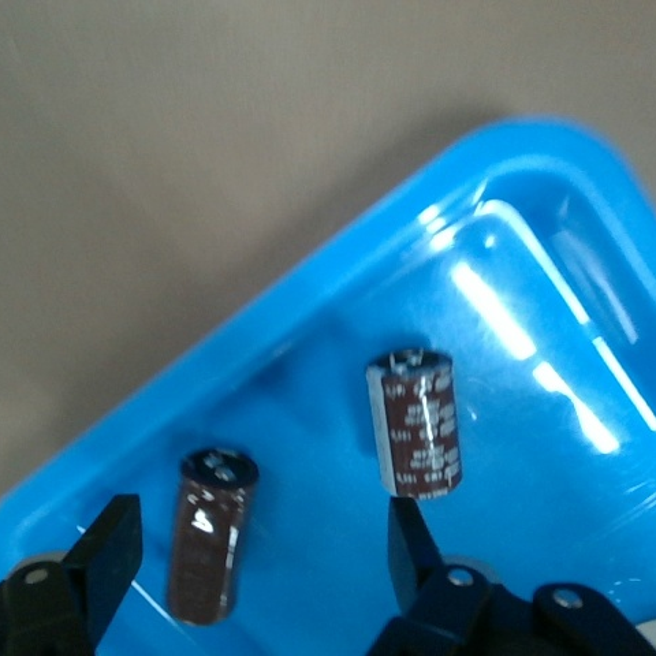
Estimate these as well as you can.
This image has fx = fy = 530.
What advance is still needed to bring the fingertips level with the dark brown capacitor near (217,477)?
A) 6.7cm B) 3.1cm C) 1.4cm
B)
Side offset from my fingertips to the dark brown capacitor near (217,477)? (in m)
Left 0.019m.
